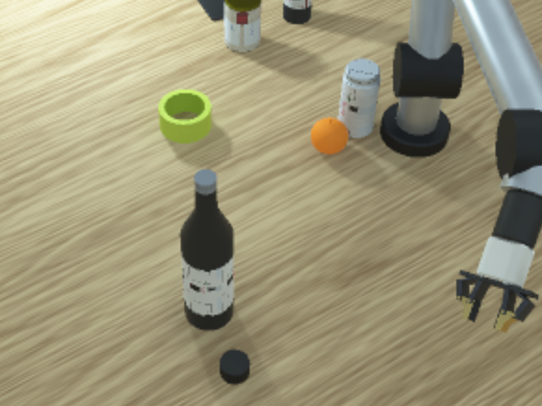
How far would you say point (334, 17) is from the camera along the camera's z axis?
190.1 cm

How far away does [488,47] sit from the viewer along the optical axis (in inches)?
49.14

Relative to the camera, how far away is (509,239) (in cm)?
114.6

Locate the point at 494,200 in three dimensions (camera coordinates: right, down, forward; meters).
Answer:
(0.384, -0.007, 1.562)

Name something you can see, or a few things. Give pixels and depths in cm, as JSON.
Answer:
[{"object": "cap", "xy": [235, 367], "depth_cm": 128.9}, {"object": "bottle", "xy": [207, 257], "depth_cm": 122.5}, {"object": "jar", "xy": [360, 97], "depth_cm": 157.2}]

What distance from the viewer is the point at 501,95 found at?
1212 mm

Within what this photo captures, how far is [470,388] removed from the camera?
1313mm

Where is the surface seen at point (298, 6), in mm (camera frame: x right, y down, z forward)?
(58, -413, 1846)

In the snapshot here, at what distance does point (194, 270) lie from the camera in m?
1.253

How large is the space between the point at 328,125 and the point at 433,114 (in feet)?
0.602

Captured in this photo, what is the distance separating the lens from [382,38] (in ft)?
6.094

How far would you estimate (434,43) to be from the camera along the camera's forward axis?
1.494 metres
